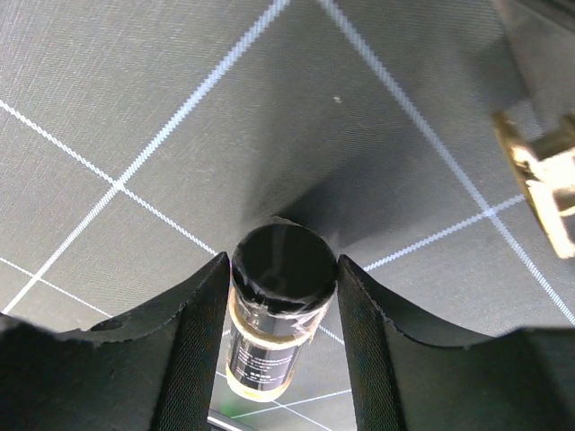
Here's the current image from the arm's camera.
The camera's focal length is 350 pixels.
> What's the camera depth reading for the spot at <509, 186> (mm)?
About 125 mm
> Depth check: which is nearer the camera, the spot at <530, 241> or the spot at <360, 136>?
The spot at <360, 136>
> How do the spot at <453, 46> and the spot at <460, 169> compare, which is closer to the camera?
The spot at <453, 46>
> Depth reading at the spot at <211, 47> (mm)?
About 105 mm
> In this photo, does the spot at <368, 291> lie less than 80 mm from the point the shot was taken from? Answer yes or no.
No
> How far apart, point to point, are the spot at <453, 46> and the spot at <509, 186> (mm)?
About 57 mm
